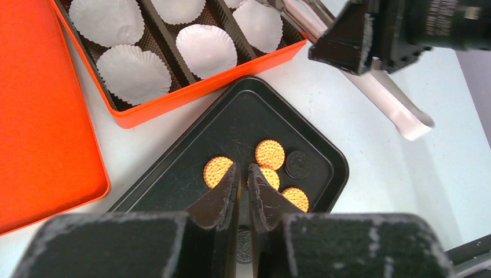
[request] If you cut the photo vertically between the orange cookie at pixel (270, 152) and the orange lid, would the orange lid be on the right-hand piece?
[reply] No.
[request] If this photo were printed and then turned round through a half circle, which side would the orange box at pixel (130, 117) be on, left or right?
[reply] Right.
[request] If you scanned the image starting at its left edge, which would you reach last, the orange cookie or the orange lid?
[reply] The orange cookie.
